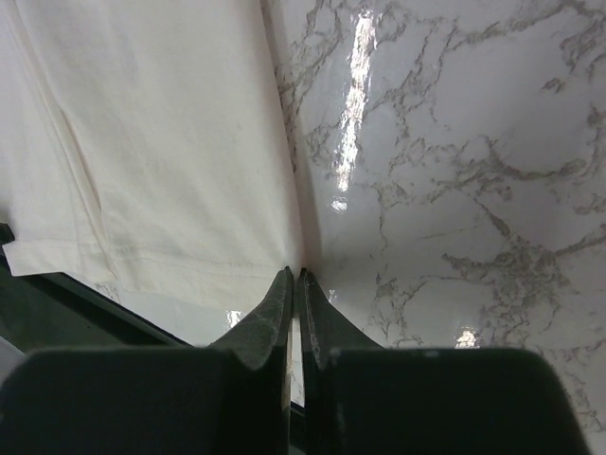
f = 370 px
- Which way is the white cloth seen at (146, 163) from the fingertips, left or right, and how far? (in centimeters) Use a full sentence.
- Centering the tool tip on the white cloth seen at (146, 163) calls for a sideways translation of 7.0cm left.
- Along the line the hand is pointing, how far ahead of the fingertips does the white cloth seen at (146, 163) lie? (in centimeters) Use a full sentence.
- The gripper's remaining advance to be level with the white cloth seen at (146, 163) is 5.5cm.
